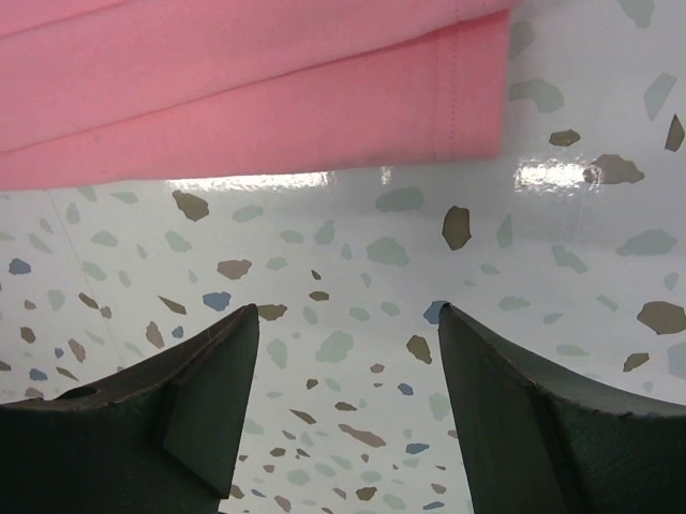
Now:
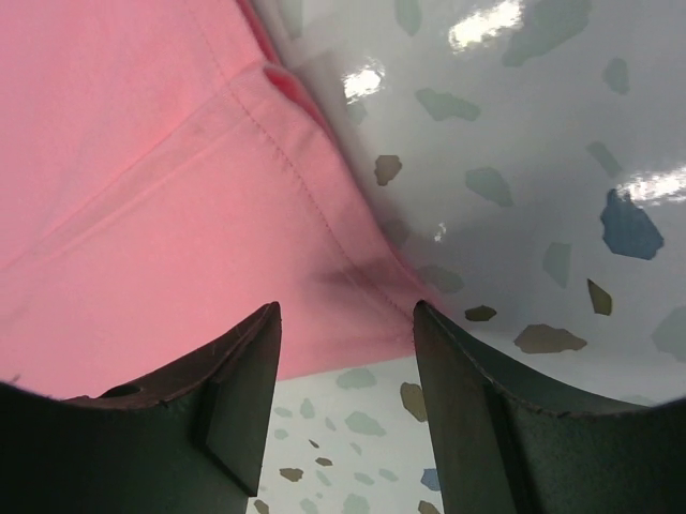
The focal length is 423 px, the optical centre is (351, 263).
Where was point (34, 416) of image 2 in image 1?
on the gripper
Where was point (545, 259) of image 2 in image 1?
[649, 89]
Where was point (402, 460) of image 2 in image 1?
[413, 292]
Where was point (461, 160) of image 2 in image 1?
out of view
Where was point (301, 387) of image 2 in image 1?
[330, 205]
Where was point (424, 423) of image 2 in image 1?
[456, 251]
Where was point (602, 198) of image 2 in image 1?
out of view
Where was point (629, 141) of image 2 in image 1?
out of view
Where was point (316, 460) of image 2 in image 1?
[310, 294]
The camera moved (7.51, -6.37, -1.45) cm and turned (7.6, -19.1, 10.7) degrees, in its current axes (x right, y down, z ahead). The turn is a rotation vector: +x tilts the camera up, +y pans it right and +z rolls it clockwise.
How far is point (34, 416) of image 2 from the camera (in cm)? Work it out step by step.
Match in image 1: it moves with the camera, so can't triangulate
Depth: about 3.9 cm
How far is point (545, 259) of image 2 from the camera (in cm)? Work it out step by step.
Match in image 1: (649, 89)
Lens distortion: small
Corrected for the turn = (649, 89) rotated by (-7.6, 19.1, -10.7) degrees = (851, 22)
Disparity in x = 851 - 545 = 306 px
Pixels from centre = 851 - 351 = 500 px
Depth = (focal length * move right - pixels from centre * move ahead) / disparity = (423 * 7.51 - 500 * (-1.45)) / 306 = (3176.73 - (-725)) / 306 = 3901.73 / 306 = 12.8 cm
